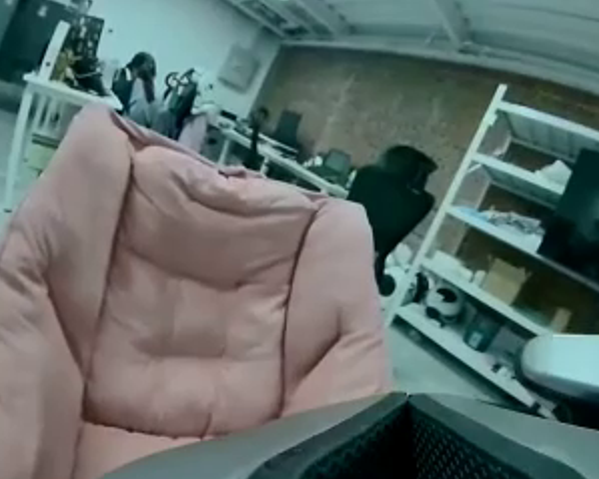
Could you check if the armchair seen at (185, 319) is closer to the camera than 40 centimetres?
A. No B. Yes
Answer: A
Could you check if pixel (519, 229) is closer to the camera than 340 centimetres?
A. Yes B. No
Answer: A
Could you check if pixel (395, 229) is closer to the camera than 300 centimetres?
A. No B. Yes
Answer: B
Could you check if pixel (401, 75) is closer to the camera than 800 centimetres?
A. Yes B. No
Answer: A
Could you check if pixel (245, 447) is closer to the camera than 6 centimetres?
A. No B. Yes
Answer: A
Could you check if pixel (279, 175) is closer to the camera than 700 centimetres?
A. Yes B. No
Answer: A
